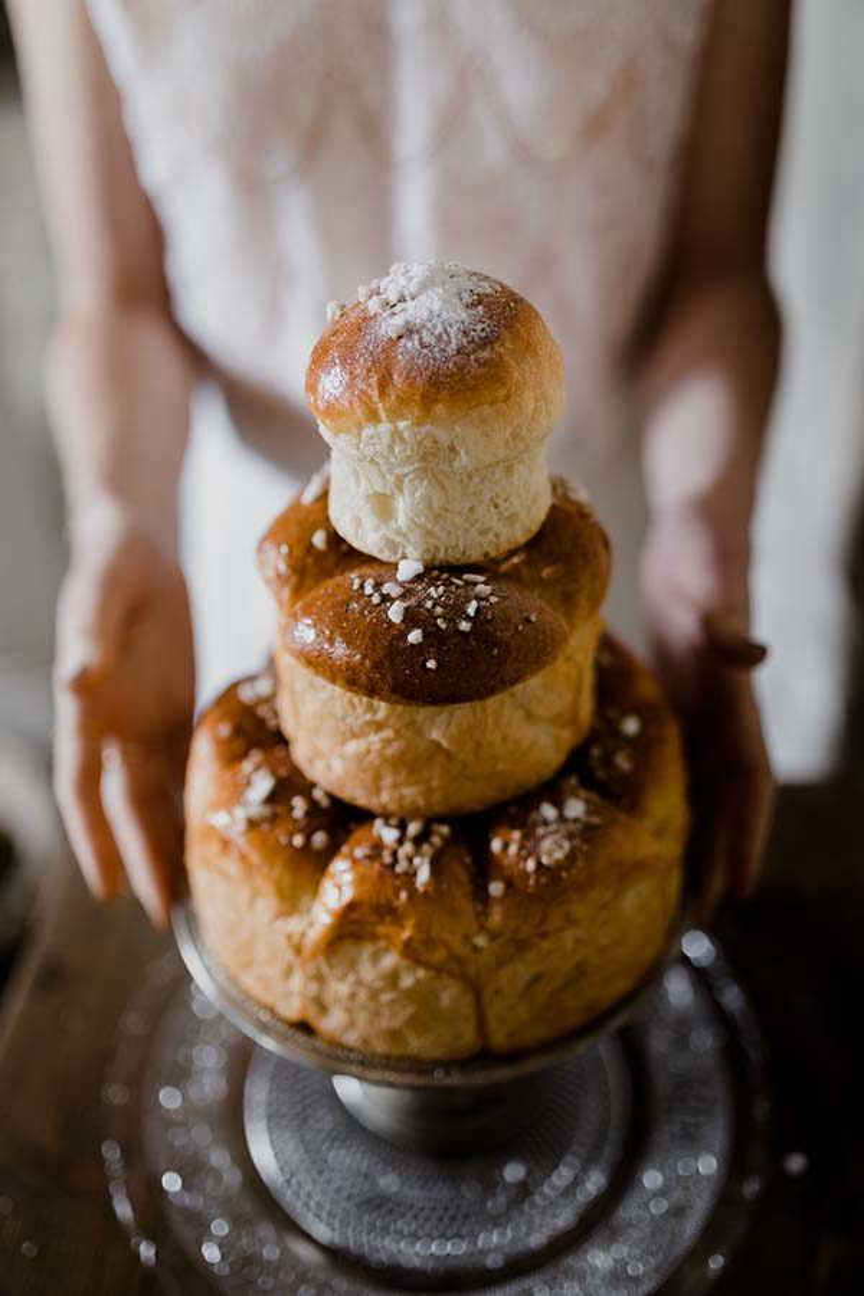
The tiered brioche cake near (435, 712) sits 67.1 centimetres from the camera.
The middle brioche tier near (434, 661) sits 63.7 centimetres from the camera.
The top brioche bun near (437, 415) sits 61.2 centimetres from the camera.
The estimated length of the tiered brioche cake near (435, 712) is 29.7 centimetres.
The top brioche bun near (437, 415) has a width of 8.2 centimetres.
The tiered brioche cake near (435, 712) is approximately 17.3 centimetres in width.
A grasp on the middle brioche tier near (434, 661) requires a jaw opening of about 11.6 centimetres.
